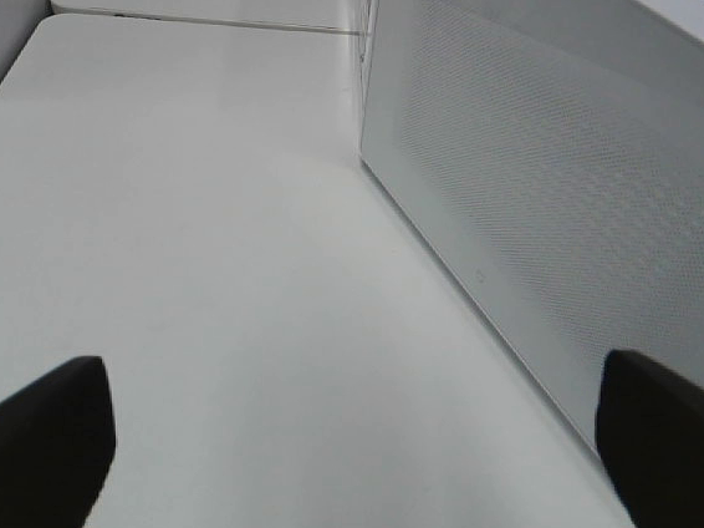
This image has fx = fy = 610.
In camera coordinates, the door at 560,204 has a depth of 330 mm.
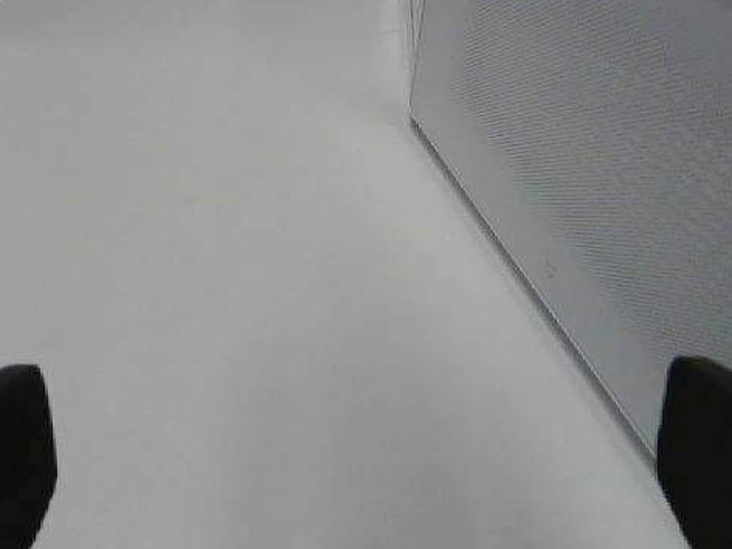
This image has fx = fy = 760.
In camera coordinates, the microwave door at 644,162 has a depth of 320 mm.
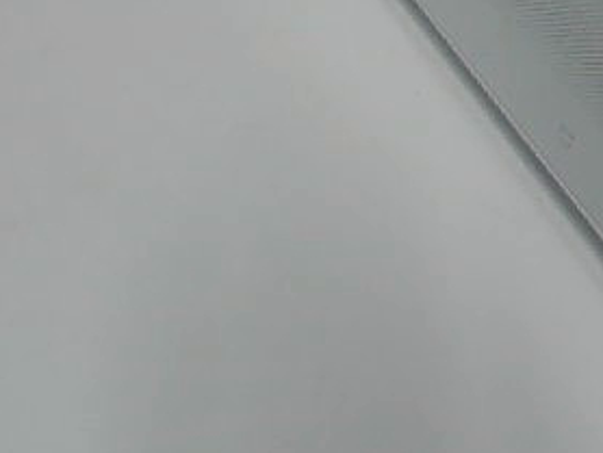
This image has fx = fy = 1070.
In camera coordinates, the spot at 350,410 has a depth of 380 mm.
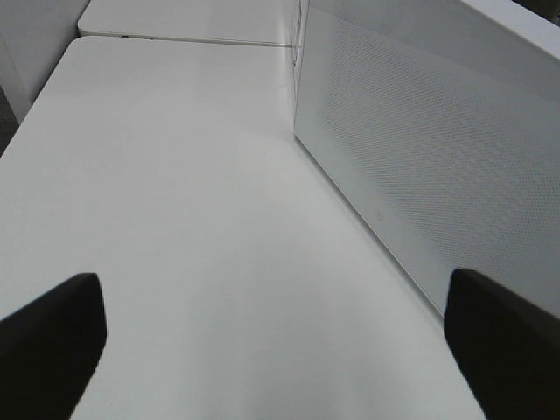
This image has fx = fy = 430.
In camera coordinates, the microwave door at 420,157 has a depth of 341 mm.
